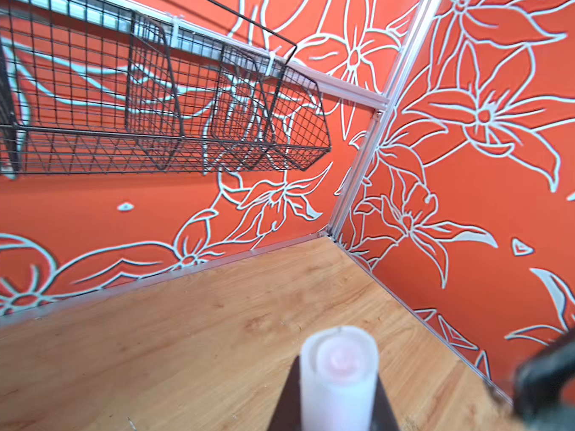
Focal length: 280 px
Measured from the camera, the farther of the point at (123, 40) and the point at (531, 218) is the point at (531, 218).
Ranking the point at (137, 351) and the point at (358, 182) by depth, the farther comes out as the point at (358, 182).
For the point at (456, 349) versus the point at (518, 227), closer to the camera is the point at (518, 227).
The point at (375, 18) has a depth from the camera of 57 centimeters.
